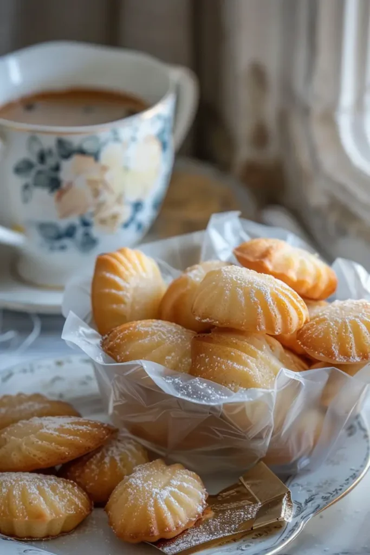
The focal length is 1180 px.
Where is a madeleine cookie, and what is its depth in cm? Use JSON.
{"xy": [239, 359], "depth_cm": 65.2}
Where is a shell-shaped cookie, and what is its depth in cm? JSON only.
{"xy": [248, 302], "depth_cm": 65.5}
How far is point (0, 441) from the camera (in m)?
0.674
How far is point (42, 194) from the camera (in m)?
0.851
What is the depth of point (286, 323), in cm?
65.8
